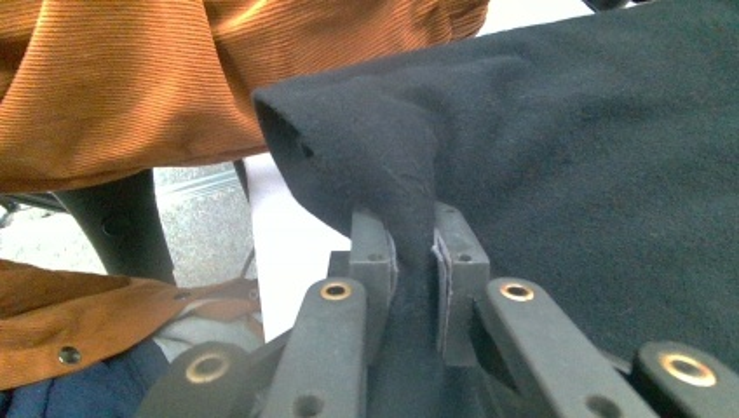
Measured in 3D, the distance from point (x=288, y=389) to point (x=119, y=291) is 14 in.
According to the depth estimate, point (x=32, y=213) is 49 in from the camera.
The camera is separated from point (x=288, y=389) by 2 in.
